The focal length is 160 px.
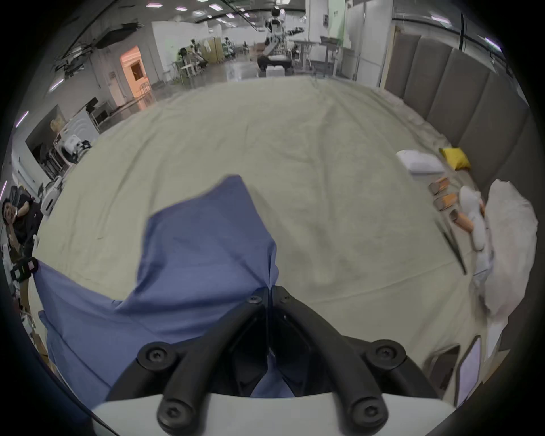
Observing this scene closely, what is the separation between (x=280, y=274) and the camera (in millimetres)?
142

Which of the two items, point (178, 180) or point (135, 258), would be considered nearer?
point (135, 258)

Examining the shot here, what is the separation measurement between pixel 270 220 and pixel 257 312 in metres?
0.11

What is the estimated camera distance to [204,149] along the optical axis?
0.24 m

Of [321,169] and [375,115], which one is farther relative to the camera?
[375,115]

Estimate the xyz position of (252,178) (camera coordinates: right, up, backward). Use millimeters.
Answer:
(-25, 51, -199)

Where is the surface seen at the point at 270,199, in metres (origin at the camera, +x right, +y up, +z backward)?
(-0.003, 0.022, -0.182)

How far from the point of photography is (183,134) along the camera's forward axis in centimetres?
27.9

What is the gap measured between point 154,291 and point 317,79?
78.3 cm

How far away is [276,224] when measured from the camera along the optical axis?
0.545 feet

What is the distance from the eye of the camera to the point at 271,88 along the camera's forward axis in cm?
39.5

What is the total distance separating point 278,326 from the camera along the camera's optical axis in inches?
3.03

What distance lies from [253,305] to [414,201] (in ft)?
0.81

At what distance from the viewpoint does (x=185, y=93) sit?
19.04 inches

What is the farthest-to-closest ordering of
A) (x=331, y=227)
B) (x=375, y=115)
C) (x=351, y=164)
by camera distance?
1. (x=375, y=115)
2. (x=351, y=164)
3. (x=331, y=227)

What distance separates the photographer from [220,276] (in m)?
0.14

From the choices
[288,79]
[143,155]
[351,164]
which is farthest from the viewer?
[288,79]

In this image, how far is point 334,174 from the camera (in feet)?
0.65

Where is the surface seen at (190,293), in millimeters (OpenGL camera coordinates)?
(-78, -71, -130)

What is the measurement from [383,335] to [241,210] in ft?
0.65

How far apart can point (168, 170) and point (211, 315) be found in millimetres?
224

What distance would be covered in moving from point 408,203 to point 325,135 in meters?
0.17

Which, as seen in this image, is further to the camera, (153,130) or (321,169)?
(153,130)
